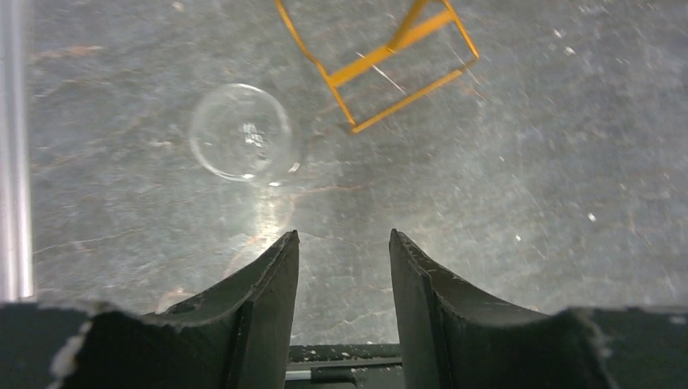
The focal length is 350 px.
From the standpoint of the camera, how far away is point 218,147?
383mm

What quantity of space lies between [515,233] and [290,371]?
309 mm

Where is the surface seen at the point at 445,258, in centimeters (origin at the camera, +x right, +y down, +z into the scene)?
(11.1, 7.3, 41.1)

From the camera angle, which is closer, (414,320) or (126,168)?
(414,320)

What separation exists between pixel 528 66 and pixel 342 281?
335 mm

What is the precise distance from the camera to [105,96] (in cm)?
37.3

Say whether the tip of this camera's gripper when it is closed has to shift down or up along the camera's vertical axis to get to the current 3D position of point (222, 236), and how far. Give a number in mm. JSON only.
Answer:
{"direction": "down", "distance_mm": 26}

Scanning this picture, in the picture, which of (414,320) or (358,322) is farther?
(358,322)

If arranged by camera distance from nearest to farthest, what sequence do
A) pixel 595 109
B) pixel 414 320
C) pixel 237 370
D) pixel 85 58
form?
pixel 237 370, pixel 414 320, pixel 85 58, pixel 595 109

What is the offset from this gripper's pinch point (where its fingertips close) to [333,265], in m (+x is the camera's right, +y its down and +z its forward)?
(-0.017, 0.060, 0.250)

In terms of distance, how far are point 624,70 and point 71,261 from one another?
0.675 metres

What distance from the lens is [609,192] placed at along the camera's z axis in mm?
427

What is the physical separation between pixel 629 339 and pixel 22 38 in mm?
526

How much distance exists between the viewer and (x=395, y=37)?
1.077 ft

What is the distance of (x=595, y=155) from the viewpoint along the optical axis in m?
0.424

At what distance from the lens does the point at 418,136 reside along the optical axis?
1.325 feet

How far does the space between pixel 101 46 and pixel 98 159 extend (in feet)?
0.395

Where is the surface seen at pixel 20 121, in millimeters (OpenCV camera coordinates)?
(-348, -79, 368)

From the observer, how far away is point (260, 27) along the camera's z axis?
38.5cm

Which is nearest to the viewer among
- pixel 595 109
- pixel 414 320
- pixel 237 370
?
pixel 237 370

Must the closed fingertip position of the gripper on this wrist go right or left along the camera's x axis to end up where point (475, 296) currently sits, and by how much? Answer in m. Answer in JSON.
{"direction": "right", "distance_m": 0.031}

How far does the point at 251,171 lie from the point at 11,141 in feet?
0.832

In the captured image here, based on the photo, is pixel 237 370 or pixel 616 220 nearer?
pixel 237 370

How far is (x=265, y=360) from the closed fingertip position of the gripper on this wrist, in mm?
70

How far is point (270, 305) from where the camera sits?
0.295ft

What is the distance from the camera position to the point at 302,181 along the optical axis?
1.292ft

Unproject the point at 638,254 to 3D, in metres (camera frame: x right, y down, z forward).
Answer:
(0.360, 0.073, 0.433)
